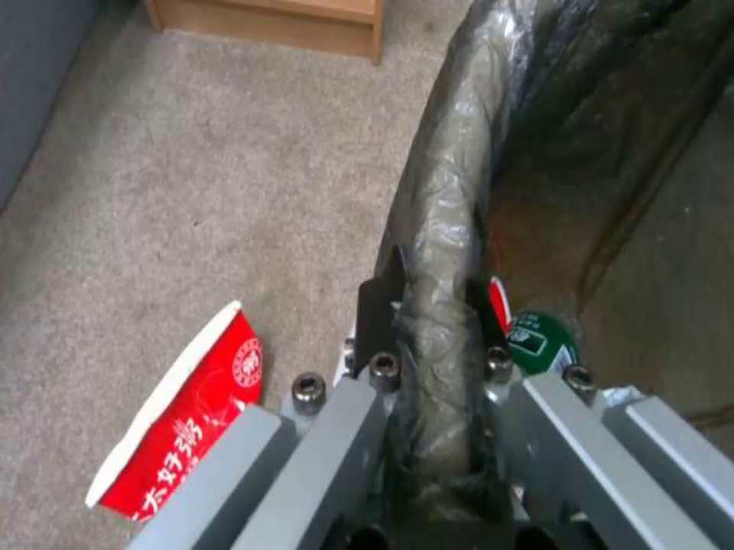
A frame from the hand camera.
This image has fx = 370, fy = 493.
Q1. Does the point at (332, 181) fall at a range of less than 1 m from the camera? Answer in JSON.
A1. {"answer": true}

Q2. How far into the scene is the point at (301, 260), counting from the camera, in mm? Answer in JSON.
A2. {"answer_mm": 484}

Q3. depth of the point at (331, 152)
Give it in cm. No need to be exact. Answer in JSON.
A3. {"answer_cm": 57}

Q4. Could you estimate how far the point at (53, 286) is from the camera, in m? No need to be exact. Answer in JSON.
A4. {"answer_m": 0.44}

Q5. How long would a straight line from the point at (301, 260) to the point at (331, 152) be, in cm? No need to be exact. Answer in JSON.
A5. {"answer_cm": 15}

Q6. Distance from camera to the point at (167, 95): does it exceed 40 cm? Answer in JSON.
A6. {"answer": true}

